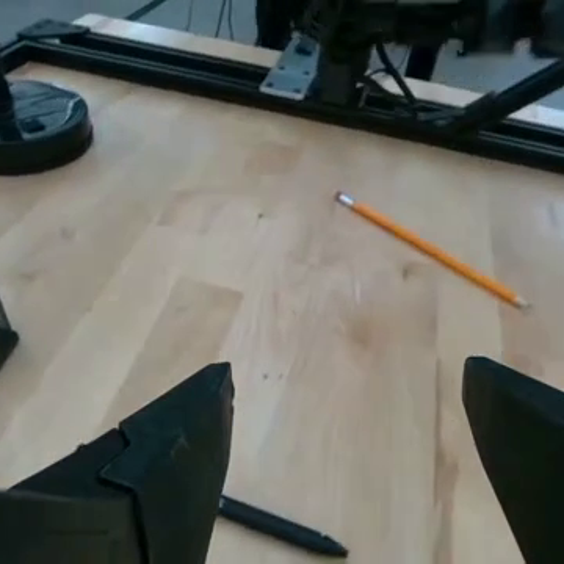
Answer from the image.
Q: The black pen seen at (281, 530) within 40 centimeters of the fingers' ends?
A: Yes.
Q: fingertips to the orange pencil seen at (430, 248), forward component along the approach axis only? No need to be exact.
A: About 31 centimeters.
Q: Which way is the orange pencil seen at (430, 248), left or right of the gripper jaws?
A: Right.
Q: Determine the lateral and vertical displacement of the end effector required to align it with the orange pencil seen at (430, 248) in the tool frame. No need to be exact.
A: Right by 10 centimeters and down by 6 centimeters.
